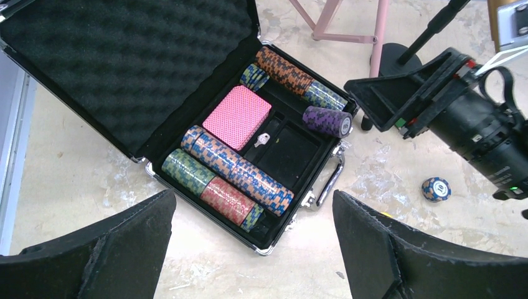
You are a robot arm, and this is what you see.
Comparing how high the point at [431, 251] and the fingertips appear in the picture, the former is lower.
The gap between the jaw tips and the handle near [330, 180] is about 11.9 in.
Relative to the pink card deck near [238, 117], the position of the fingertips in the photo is lower.
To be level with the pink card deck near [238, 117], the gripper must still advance 9.4 in.
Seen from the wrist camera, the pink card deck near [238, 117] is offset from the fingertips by 1.5 in to the left.
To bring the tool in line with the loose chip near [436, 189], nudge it right.
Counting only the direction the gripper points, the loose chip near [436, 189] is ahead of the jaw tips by 6.6 in.
